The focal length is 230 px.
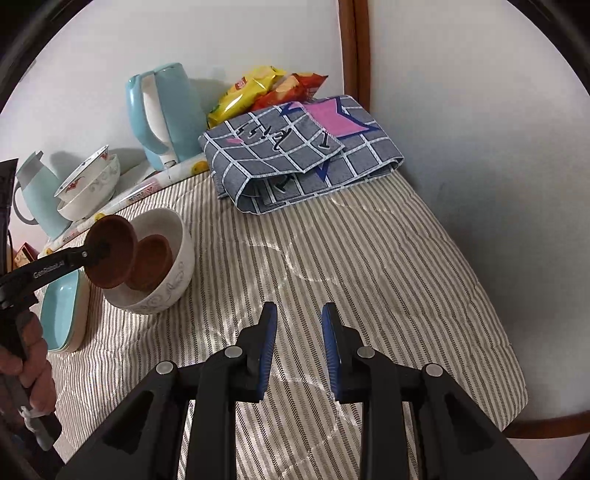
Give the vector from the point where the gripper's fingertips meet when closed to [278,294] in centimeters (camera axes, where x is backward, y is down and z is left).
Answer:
(-9.3, 0.5, 2.2)

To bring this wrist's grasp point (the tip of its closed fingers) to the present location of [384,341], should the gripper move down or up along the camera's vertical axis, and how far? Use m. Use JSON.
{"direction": "down", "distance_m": 0.045}

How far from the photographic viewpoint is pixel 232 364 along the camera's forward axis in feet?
0.233

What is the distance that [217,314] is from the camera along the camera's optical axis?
0.214 meters

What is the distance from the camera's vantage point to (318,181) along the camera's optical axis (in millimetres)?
297

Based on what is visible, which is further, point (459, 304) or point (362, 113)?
point (362, 113)

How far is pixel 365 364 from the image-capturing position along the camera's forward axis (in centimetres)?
7.2

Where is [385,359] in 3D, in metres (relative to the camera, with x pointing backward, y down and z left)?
(-0.073, 0.040, -0.032)

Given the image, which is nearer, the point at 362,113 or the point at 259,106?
the point at 362,113

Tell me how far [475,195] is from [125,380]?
0.553 m

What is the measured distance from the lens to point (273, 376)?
17.7 cm

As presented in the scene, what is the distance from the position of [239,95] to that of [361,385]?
469 millimetres

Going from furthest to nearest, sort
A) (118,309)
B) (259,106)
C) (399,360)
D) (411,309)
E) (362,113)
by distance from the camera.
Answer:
(259,106) > (362,113) > (118,309) > (411,309) > (399,360)

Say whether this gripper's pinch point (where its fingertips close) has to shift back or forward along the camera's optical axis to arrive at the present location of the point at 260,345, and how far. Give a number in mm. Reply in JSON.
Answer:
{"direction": "back", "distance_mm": 45}

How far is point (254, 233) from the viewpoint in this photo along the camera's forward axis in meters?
0.265

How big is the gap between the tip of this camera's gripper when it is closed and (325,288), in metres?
0.095

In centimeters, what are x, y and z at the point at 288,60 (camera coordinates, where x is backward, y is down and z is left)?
(-39.1, -44.5, 2.8)

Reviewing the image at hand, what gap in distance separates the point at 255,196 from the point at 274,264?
0.100 metres

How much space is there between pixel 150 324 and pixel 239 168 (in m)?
0.209

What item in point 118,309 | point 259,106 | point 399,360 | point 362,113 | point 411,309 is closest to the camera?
point 399,360

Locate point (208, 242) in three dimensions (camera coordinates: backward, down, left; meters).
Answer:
(-0.269, -0.012, 0.115)

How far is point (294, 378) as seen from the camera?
0.174 metres

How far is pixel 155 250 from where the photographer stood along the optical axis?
21.3 cm

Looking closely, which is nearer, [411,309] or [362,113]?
[411,309]

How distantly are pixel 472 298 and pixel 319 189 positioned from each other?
23.5 centimetres

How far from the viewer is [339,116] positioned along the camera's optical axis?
306 millimetres

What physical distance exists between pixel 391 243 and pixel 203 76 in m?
0.512
